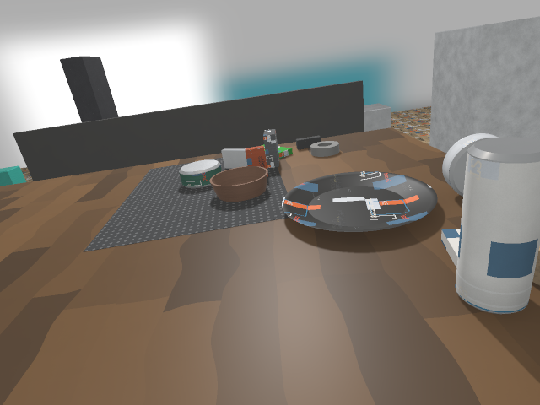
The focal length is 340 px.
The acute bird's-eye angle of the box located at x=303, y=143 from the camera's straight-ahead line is 88°.
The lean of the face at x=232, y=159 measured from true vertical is 0°.
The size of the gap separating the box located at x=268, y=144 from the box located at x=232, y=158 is 38 millimetres.
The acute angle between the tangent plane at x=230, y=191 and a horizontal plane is 77°.
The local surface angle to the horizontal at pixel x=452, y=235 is 1°.
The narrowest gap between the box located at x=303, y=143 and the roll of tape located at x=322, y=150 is 28 millimetres.
